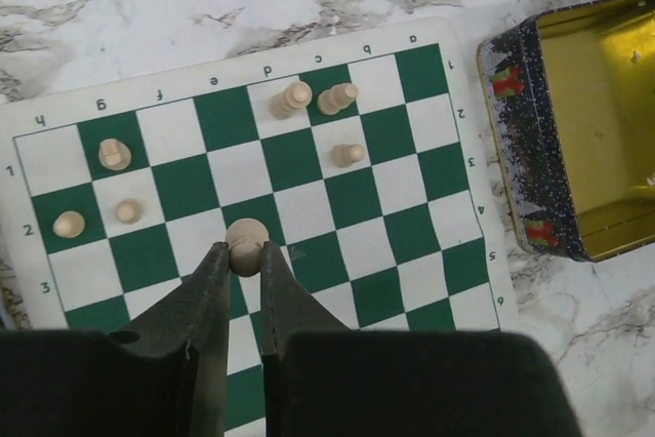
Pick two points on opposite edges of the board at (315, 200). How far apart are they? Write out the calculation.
Physical size ≈ 33.4 cm
Opposite edges: (11, 260), (485, 168)
Apparent size = sqrt((485 - 11)^2 + (260 - 168)^2) = 483 px
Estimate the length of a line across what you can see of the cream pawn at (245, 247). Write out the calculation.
Physical size ≈ 1.1 cm
Opposite edges: (229, 247), (262, 247)
Apparent size = 262 - 229 = 33 px
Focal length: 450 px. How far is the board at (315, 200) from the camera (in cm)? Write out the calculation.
Depth = focal length * physical size / apparent size = 450 * 33.4 / 483 = 31.1 cm
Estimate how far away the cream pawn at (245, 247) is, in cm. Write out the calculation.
Depth = focal length * physical size / apparent size = 450 * 1.1 / 33 = 15.0 cm
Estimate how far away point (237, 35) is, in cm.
29.7
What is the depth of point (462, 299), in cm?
33.4
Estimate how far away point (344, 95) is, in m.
0.270
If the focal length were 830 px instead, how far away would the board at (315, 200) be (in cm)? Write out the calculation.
Depth = focal length * physical size / apparent size = 830 * 33.4 / 483 = 57.4 cm
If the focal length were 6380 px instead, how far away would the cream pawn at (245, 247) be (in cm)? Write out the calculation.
Depth = focal length * physical size / apparent size = 6380 * 1.1 / 33 = 212.7 cm
